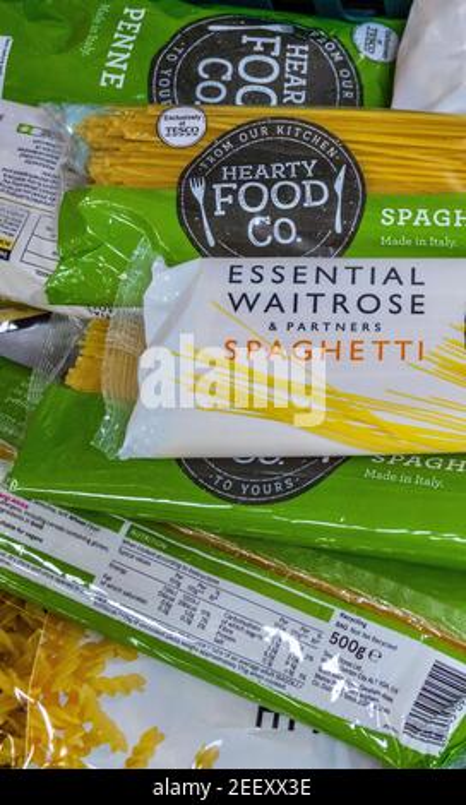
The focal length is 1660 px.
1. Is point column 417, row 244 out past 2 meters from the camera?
no
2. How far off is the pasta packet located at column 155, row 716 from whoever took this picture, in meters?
~0.702 meters
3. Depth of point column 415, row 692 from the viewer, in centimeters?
~67.5 centimeters
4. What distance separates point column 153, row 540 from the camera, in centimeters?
~70.2 centimeters
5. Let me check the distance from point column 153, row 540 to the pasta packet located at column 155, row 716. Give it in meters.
~0.075 meters
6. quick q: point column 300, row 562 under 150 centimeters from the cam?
yes
